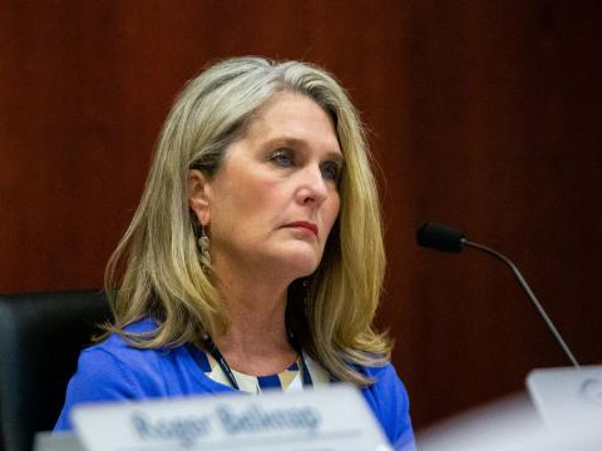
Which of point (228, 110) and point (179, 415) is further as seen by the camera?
point (228, 110)

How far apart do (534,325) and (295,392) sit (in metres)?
4.93

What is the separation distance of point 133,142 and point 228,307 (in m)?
2.12

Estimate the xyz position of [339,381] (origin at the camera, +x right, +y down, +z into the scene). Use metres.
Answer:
(0.08, 0.33, 6.46)

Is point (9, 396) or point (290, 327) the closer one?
point (9, 396)

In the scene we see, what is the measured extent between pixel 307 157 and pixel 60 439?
7.29 ft

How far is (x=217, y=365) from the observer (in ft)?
20.2

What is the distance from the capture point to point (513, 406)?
8.52 meters

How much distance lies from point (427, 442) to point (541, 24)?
2.25 m

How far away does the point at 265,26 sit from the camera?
869 centimetres

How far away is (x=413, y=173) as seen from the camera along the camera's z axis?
8936 mm

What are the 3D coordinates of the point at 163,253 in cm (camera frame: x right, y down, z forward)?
(-29, 6, 640)

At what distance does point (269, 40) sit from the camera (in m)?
8.68

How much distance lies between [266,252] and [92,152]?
221 centimetres

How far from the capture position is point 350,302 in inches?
263

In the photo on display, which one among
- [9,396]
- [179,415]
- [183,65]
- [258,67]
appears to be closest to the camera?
[179,415]

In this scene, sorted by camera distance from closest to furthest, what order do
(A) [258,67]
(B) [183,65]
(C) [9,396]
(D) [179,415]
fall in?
(D) [179,415], (C) [9,396], (A) [258,67], (B) [183,65]

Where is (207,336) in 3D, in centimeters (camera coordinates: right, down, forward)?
(-19, 23, 624)

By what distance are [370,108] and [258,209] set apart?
8.71 ft

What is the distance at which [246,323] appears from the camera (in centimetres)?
639

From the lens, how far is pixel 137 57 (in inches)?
334

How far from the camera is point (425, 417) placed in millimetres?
8888

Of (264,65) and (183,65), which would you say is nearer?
(264,65)
